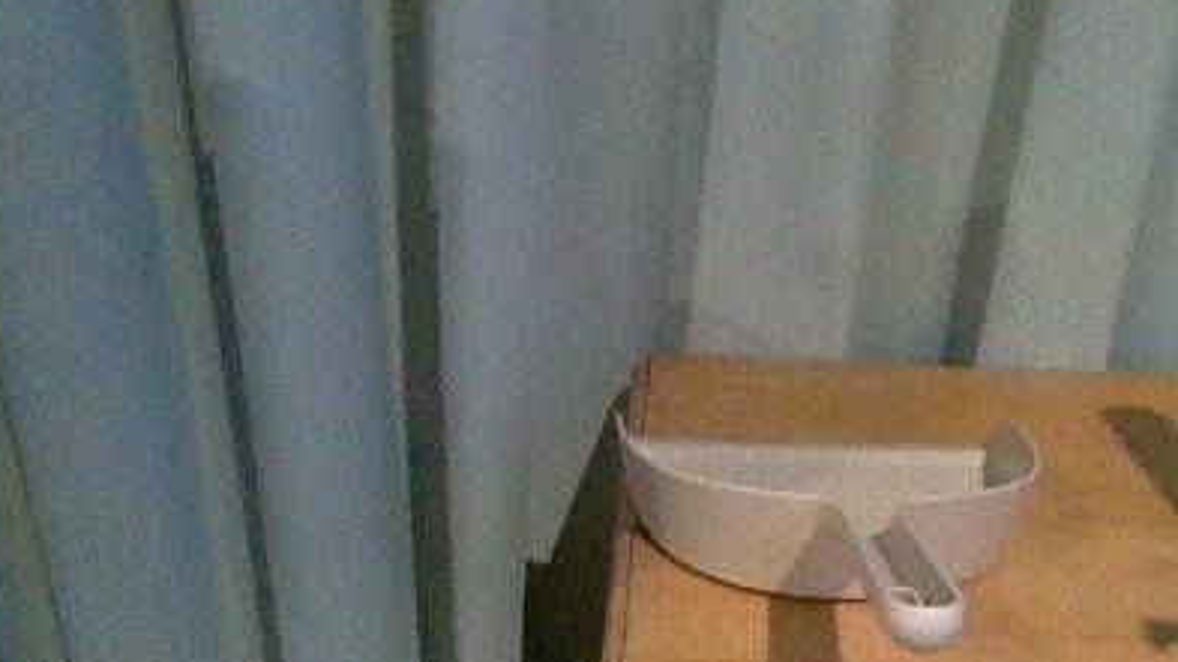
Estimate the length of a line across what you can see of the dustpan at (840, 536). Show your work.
Physical size: about 17.8 cm
Endpoints: (651, 535), (1007, 538)
Apparent size = sqrt((1007 - 651)^2 + (538 - 535)^2) = 356 px
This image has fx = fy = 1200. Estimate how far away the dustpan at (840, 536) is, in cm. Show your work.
Distance from the camera = focal length * physical size / apparent size = 1200 * 17.8 / 356 = 60.0 cm
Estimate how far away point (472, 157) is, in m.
0.67
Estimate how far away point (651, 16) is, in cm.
71.2
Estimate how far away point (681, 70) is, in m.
0.74
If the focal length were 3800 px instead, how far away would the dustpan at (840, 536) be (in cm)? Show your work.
Distance from the camera = focal length * physical size / apparent size = 3800 * 17.8 / 356 = 190.0 cm
